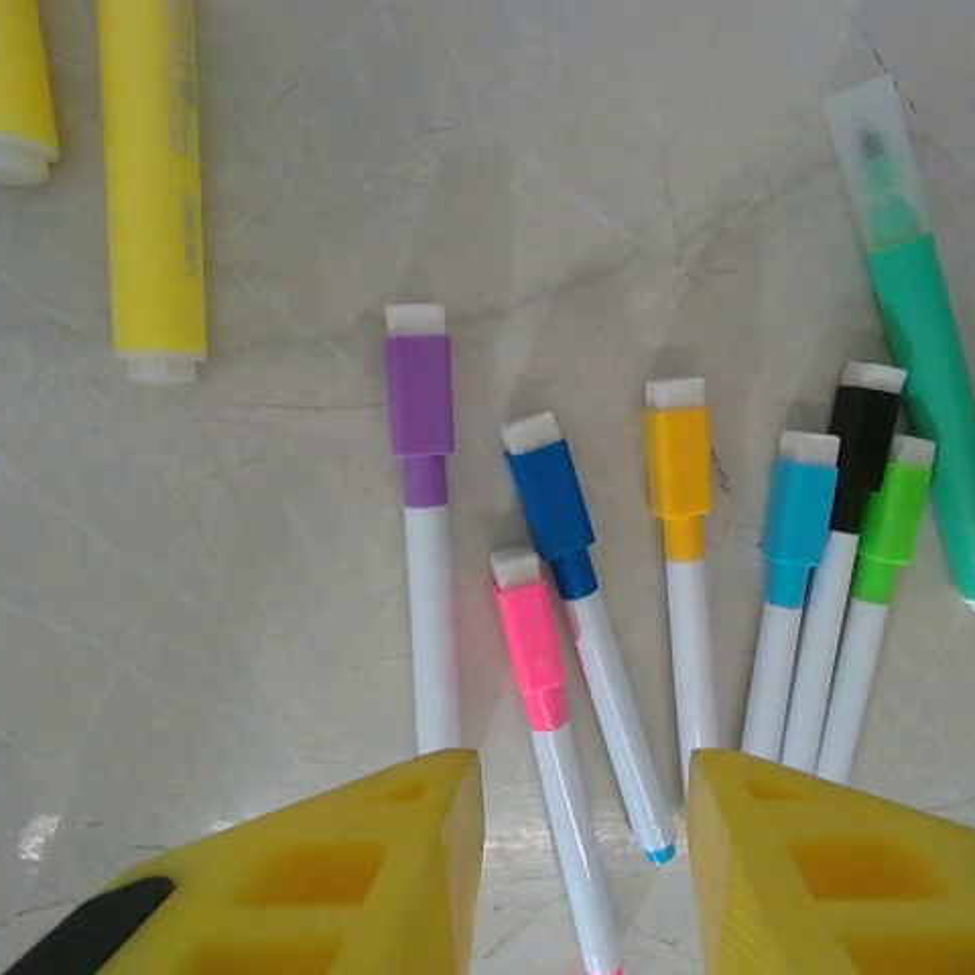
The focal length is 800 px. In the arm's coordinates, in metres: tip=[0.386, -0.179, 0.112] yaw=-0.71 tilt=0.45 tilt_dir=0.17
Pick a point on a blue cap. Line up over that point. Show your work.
Blue cap: at (553, 510)
Where the gripper would land: (464, 604)
Error right in the image ≈ 0.018 m
Error up in the image ≈ 0.022 m
Image right, in the arm's axes = (cos(yaw), sin(yaw)) = (cos(-0.71), sin(-0.71)) = (0.758, -0.652)
Image up, in the arm's axes = (-sin(yaw), cos(yaw)) = (0.652, 0.758)
Move = error right × image right + error up × image up = 0.018 × (0.758, -0.652) + 0.022 × (0.652, 0.758) = (0.028, 0.005) m
Target = tip + move = (0.386, -0.179) + (0.028, 0.005) = (0.414, -0.174) m
Length of the move = √(0.028² + 0.005²) = 0.028 m
Lined up already (within 0.02 m)? 0.028 ≥ 0.02, so no
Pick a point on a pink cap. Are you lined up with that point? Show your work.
Pink cap: at (527, 646)
Where the gripper would land: (464, 604)
Error right in the image ≈ 0.012 m
Error up in the image ≈ -0.007 m
Image right, in the arm's axes = (cos(yaw), sin(yaw)) = (cos(-0.71), sin(-0.71)) = (0.758, -0.652)
Image up, in the arm's axes = (-sin(yaw), cos(yaw)) = (0.652, 0.758)
Move = error right × image right + error up × image up = 0.012 × (0.758, -0.652) + (-0.007) × (0.652, 0.758) = (0.005, -0.013) m
Target = tip + move = (0.386, -0.179) + (0.005, -0.013) = (0.391, -0.192) m
Length of the move = √(0.005² + (-0.013)²) = 0.014 m
Lined up (within 0.02 m)? 0.014 < 0.02, so yes
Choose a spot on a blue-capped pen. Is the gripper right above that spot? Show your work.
Blue-capped pen: at (616, 738)
Where the gripper would land: (464, 604)
Error right in the image ≈ 0.033 m
Error up in the image ≈ -0.032 m
Image right, in the arm's axes = (cos(yaw), sin(yaw)) = (cos(-0.71), sin(-0.71)) = (0.758, -0.652)
Image up, in the arm's axes = (-sin(yaw), cos(yaw)) = (0.652, 0.758)
Move = error right × image right + error up × image up = 0.033 × (0.758, -0.652) + (-0.032) × (0.652, 0.758) = (0.004, -0.046) m
Target = tip + move = (0.386, -0.179) + (0.004, -0.046) = (0.390, -0.225) m
Length of the move = √(0.004² + (-0.046)²) = 0.046 m
Lined up (within 0.02 m)? 0.046 ≥ 0.02, so no
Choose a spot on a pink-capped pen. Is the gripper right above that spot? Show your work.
Pink-capped pen: at (555, 815)
Where the gripper would land: (464, 604)
Error right in the image ≈ 0.019 m
Error up in the image ≈ -0.050 m
Image right, in the arm's axes = (cos(yaw), sin(yaw)) = (cos(-0.71), sin(-0.71)) = (0.758, -0.652)
Image up, in the arm's axes = (-sin(yaw), cos(yaw)) = (0.652, 0.758)
Move = error right × image right + error up × image up = 0.019 × (0.758, -0.652) + (-0.050) × (0.652, 0.758) = (-0.018, -0.050) m
Target = tip + move = (0.386, -0.179) + (-0.018, -0.050) = (0.368, -0.229) m
Length of the move = √((-0.018)² + (-0.050)²) = 0.053 m
Lined up (within 0.02 m)? 0.053 ≥ 0.02, so no
